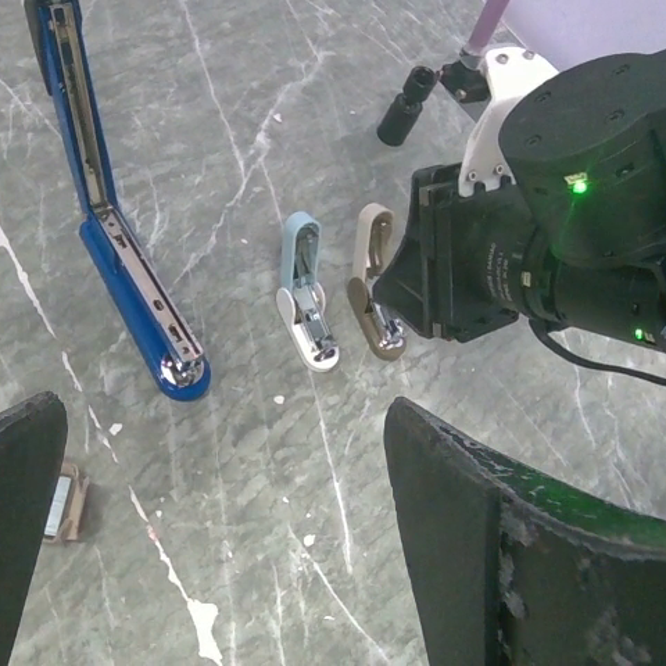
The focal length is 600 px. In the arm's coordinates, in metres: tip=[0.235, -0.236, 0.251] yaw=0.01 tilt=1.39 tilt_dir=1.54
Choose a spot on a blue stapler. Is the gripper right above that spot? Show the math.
Blue stapler: pixel (160, 332)
Going straight down, the gripper lands at: (143, 554)
Error right in the picture: about -0.005 m, after correcting for the viewing angle (in raw pixels, the point is right of the landing spot)
Error up in the picture: about 0.134 m
Picture right, in the arm's axes = (cos(yaw), sin(yaw)) = (cos(0.01), sin(0.01)) = (1.000, 0.010)
Picture up, in the arm's axes = (-sin(yaw), cos(yaw)) = (-0.010, 1.000)
Move = error right * picture right + error up * picture up = -0.005 * (1.000, 0.010) + 0.134 * (-0.010, 1.000) = (-0.006, 0.134) m
Goal = tip + move = (0.235, -0.236) + (-0.006, 0.134) = (0.229, -0.102) m
Distance to move = sqrt((-0.006)^2 + 0.134^2) = 0.134 m
Lined up (within 0.02 m)? 0.134 >= 0.02, so no
